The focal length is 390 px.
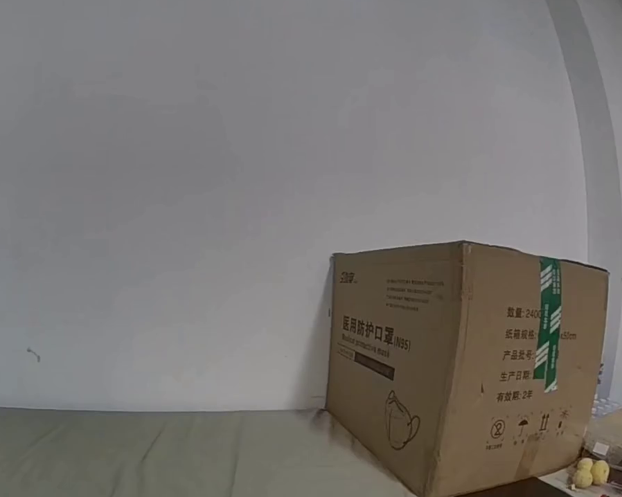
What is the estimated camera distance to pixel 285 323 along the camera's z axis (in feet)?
3.928

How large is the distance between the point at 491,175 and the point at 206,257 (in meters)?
1.161

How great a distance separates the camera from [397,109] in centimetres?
138.8

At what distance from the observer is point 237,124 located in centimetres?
118.9

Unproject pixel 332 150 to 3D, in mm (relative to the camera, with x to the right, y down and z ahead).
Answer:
(79, -321, 1288)

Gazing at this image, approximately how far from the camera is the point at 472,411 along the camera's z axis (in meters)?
0.683

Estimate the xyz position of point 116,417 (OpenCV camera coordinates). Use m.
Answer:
(-0.527, 0.460, 0.916)

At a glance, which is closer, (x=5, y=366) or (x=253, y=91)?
(x=5, y=366)

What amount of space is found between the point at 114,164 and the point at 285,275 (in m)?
0.614

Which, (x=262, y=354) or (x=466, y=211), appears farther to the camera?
(x=466, y=211)

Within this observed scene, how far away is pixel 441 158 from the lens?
1436 millimetres

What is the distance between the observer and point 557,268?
77.8cm

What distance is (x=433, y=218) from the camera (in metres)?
1.404

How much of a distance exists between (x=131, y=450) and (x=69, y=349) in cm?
42.2

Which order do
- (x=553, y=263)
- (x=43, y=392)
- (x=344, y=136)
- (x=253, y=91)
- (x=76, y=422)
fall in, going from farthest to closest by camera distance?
(x=344, y=136), (x=253, y=91), (x=43, y=392), (x=76, y=422), (x=553, y=263)

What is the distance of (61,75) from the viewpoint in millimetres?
1012

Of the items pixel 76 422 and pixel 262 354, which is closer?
pixel 76 422

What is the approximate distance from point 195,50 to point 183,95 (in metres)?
0.174

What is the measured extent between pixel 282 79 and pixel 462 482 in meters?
1.227

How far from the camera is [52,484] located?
0.524 meters

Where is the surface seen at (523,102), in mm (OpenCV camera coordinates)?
(1006, -704, 1642)

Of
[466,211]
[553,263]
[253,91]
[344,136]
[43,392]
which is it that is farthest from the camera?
[466,211]

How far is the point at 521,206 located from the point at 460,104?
487mm
